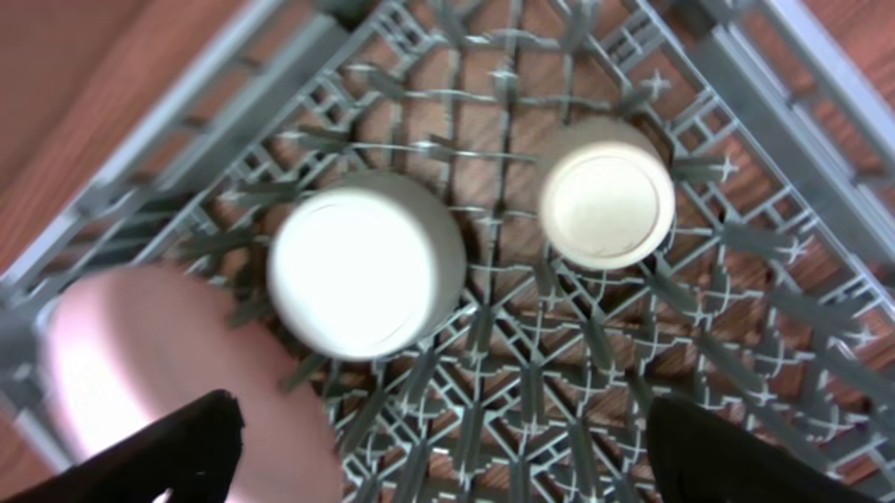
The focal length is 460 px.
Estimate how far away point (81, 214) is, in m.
0.27
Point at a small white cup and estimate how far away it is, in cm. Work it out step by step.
Pixel: (607, 189)
Edge pixels: (541, 193), (673, 193)
Size in pixels = 673 − 541 = 132 px
True size ≈ 5.4 cm
Depth = focal length × true size / size in pixels = 460 × 5.4 / 132 = 18.8 cm
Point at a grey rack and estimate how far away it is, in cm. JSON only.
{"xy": [508, 404], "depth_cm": 33.4}
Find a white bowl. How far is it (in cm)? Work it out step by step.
Pixel: (368, 256)
Edge pixels: (279, 311), (455, 222)
Size in pixels = √((455 − 279)² + (311 − 222)²) = 197 px
True size ≈ 11.6 cm
Depth = focal length × true size / size in pixels = 460 × 11.6 / 197 = 27.1 cm
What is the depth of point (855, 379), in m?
0.26
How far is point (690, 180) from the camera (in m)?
0.29
